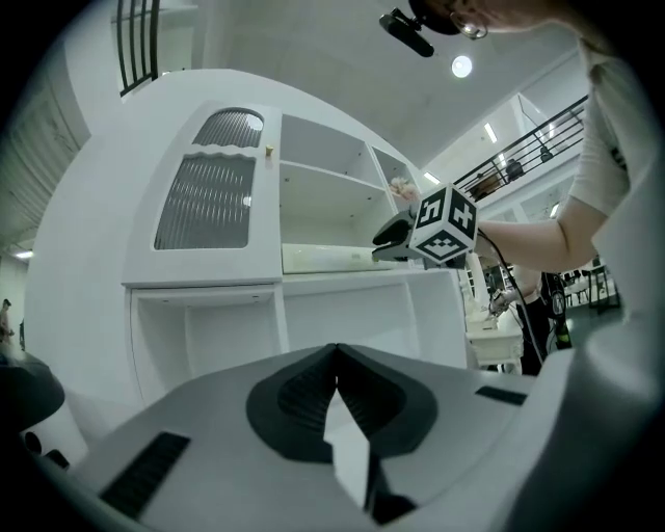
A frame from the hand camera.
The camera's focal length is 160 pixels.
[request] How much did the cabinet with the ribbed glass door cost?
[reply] I can't tell the cabinet's price from a photo.
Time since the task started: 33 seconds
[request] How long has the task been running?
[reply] The task has been running for 33 seconds.
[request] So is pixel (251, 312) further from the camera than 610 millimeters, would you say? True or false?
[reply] false
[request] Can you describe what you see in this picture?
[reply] A wide-angle view shows a white cabinet with open shelves and a ribbed glass door, a gripper in the foreground, and a person on the right holding a device with a black-and-white patterned cube, in a bright indoor space with a railed upper level.
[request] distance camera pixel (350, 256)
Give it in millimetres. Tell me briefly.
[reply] The camera sees pixel (350, 256) at a depth of 355 millimeters.
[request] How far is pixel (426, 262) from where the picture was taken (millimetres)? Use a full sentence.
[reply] Relative to the camera, pixel (426, 262) sits at a depth of 237 millimeters.
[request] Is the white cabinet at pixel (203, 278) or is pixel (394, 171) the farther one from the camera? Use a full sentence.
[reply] In terms of distance to the camera, between the white cabinet at pixel (203, 278) and pixel (394, 171) the larger belongs to pixel (394, 171).
